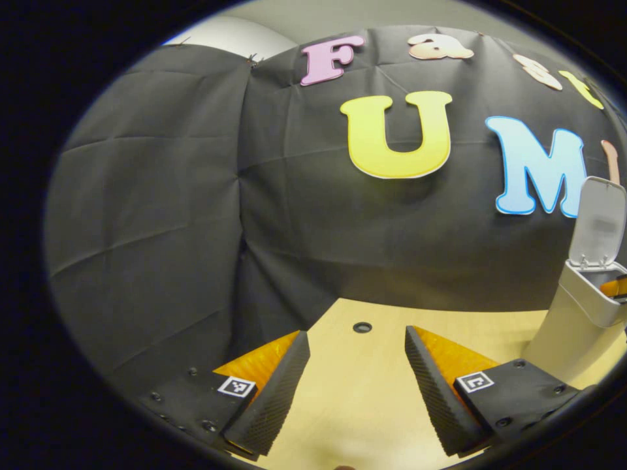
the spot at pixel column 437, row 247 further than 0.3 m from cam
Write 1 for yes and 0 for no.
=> 1
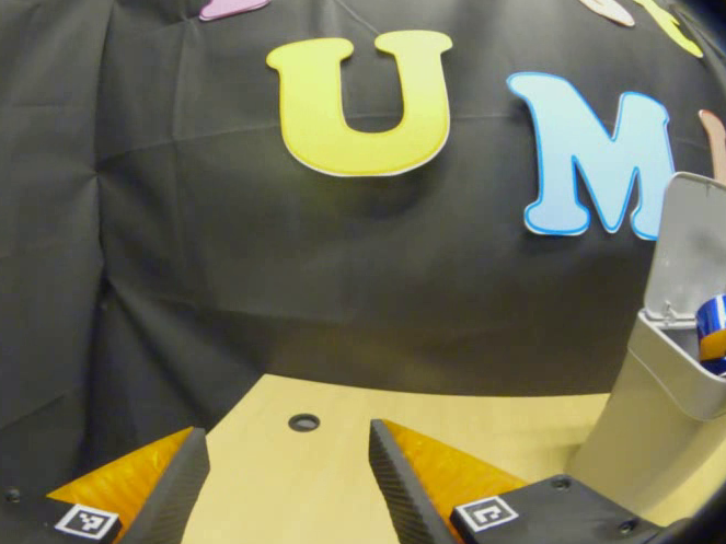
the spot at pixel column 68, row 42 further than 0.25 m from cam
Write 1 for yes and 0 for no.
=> 1
